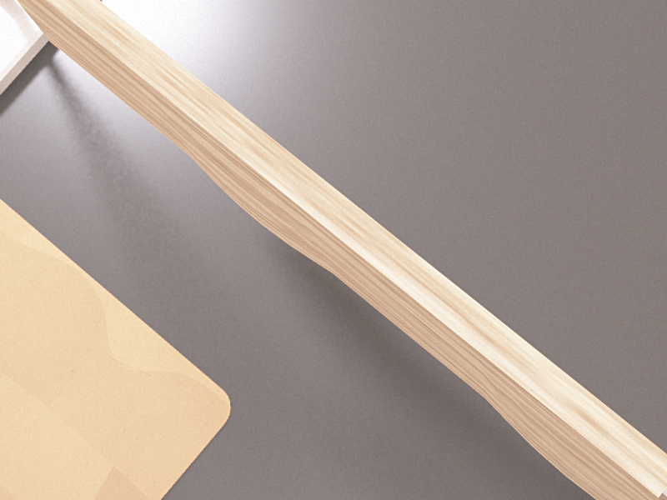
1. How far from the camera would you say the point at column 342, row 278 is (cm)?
61.4cm
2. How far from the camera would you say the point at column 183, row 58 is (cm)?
82.1cm
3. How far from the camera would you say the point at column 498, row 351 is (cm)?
50.4cm
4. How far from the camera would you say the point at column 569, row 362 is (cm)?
74.0cm
